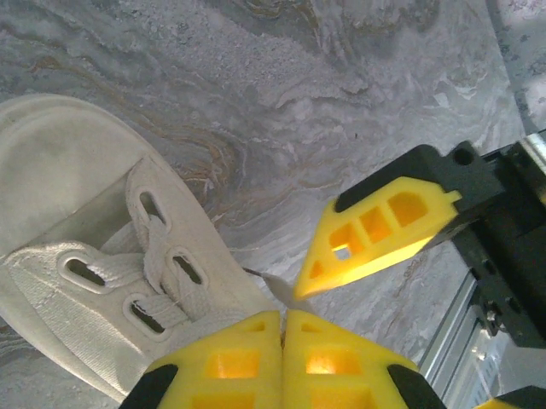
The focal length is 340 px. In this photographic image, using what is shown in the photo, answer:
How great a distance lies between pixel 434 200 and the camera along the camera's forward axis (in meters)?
0.105

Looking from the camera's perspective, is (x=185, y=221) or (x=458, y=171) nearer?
(x=458, y=171)

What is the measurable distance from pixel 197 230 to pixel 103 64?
115 mm

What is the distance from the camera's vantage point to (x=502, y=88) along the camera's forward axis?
530 mm

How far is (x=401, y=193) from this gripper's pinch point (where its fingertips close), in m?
0.058

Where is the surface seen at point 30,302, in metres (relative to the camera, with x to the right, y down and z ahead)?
(-0.097, 0.038, 0.129)

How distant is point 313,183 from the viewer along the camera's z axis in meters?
0.280

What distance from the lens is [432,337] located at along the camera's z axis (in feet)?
1.212

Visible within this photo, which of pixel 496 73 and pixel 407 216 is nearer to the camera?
pixel 407 216

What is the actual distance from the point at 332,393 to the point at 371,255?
0.059 metres

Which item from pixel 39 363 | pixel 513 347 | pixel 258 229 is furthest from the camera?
pixel 513 347

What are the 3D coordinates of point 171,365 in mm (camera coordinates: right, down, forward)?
(-20, 31, 64)

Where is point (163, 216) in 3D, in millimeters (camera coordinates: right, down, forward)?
(-52, 5, 152)

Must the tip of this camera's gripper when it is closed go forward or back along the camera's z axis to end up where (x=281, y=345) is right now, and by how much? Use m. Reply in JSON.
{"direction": "back", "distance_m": 0.022}

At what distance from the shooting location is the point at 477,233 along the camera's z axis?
0.437 ft

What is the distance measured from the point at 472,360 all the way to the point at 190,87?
45.2 cm

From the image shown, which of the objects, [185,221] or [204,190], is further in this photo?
[204,190]

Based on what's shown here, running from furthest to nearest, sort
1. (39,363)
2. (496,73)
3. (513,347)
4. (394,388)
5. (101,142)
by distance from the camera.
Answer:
(496,73), (513,347), (39,363), (101,142), (394,388)

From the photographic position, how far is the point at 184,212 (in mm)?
162

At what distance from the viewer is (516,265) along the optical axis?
119 mm

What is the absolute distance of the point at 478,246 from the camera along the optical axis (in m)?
0.135

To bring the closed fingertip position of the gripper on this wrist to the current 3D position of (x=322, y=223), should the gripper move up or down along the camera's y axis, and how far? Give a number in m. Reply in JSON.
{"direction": "up", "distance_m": 0.028}

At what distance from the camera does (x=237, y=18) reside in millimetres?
246

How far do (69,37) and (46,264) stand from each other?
129 mm

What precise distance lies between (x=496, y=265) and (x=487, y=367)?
413mm

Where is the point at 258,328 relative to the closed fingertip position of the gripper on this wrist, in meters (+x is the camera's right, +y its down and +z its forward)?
(-0.006, -0.005, -0.012)

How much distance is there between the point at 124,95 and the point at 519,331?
0.748 ft
